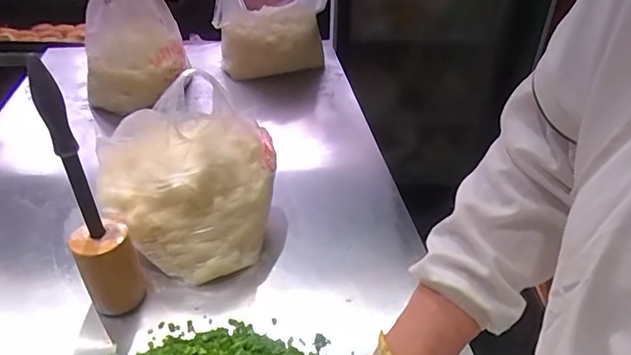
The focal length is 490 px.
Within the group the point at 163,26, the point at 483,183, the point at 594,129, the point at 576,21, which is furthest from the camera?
the point at 163,26

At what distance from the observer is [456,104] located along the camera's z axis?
1.936 m

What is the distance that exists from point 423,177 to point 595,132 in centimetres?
165.9

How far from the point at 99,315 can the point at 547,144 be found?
577 millimetres

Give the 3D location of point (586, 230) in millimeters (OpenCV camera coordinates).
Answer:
(144, 28, 260)

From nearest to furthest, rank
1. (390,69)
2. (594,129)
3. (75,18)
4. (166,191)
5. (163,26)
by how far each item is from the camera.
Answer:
1. (594,129)
2. (166,191)
3. (163,26)
4. (75,18)
5. (390,69)

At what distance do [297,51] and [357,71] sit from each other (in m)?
0.522

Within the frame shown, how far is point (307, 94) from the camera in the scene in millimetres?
1352

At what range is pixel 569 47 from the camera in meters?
0.328

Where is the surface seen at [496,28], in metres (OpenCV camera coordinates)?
(0.593, -0.490, 1.611)

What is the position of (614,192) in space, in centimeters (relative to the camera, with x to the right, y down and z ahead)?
(15.0, 0.7, 24.6)

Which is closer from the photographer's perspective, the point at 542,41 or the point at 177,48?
the point at 177,48

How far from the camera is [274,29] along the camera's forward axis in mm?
1173

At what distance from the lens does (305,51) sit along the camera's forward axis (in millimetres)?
1274

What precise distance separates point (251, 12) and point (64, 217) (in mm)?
692

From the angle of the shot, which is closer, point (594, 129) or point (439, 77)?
point (594, 129)

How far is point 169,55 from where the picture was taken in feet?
3.486

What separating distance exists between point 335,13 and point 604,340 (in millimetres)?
1404

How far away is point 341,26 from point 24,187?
41.67 inches

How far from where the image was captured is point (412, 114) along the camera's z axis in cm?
189.4

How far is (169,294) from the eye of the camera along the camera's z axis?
2.354 ft

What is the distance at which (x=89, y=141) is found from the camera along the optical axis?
0.972m

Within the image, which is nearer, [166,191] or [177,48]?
[166,191]
